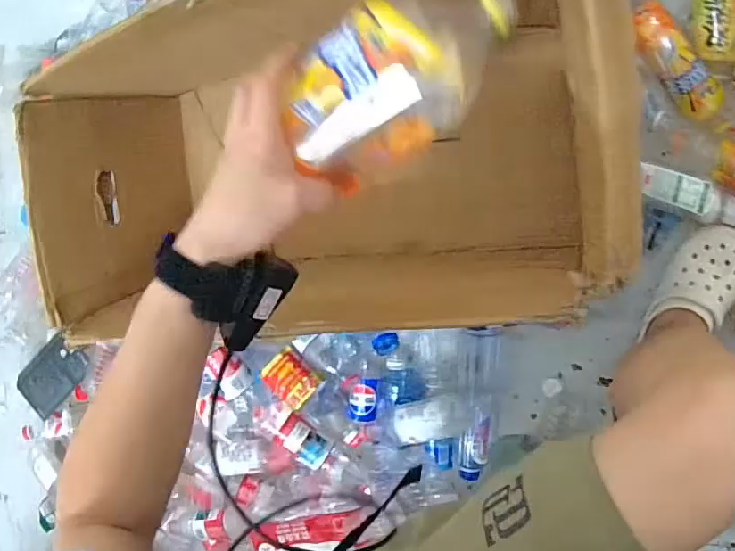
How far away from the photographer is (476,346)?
78.7 cm

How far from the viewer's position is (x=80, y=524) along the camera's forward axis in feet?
0.900

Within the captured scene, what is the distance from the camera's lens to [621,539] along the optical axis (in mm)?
279

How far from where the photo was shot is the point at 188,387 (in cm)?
33.0

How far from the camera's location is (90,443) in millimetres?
285

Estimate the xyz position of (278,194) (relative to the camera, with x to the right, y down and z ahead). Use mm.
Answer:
(-55, -51, 335)

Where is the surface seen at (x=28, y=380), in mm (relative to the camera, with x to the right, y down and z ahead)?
(-728, 187, 987)

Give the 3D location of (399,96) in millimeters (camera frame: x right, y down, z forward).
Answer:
(17, -113, 332)

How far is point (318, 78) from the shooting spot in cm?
35.9

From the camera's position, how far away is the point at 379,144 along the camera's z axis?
0.357 m

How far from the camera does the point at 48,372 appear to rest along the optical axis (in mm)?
992

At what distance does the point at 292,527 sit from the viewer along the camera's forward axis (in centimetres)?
86.7

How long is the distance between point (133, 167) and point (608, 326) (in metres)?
0.711

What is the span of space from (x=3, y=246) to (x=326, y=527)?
96.2 cm

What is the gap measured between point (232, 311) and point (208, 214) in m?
0.069
